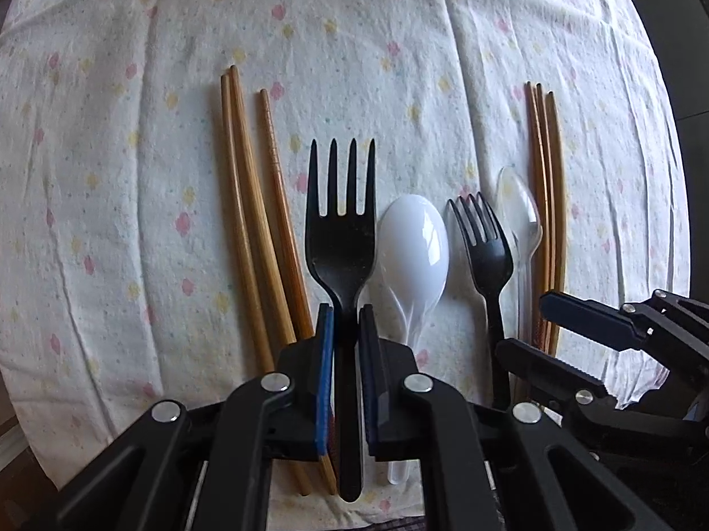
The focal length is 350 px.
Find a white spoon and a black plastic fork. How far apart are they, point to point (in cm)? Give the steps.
White spoon: pixel (411, 238), depth ~ 17.1 cm
Black plastic fork: pixel (339, 240), depth ~ 12.5 cm
Gap across the image ~ 3.5 cm
Depth gap = 17.1 - 12.5 = 4.6 cm
Total distance = sqrt(gap across the image**2 + depth gap**2) = sqrt(3.5**2 + 4.6**2) = 5.8 cm
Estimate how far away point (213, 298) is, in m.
0.157
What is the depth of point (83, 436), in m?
0.138
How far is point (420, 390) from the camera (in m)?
0.077
